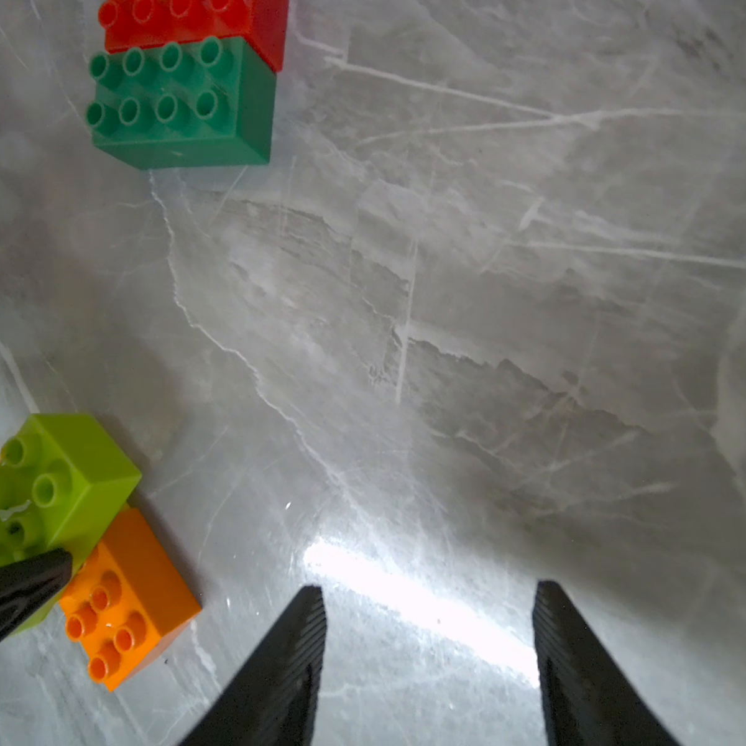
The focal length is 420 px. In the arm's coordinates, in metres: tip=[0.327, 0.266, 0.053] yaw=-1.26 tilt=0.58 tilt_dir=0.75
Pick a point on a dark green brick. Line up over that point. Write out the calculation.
Dark green brick: at (180, 103)
Spot straight below the gripper: (457, 545)
Error right in the image ~ -0.092 m
Error up in the image ~ 0.138 m
Image right, in the arm's axes = (cos(yaw), sin(yaw)) = (cos(-1.26), sin(-1.26)) = (0.306, -0.952)
Image up, in the arm's axes = (-sin(yaw), cos(yaw)) = (0.952, 0.306)
Move = error right * image right + error up * image up = -0.092 * (0.306, -0.952) + 0.138 * (0.952, 0.306) = (0.103, 0.130) m
New position = tip + move = (0.327, 0.266) + (0.103, 0.130) = (0.430, 0.396) m
Length of the move = sqrt(0.103**2 + 0.130**2) = 0.166 m
Lined up before moving (within 0.02 m)? 0.166 >= 0.02, so no
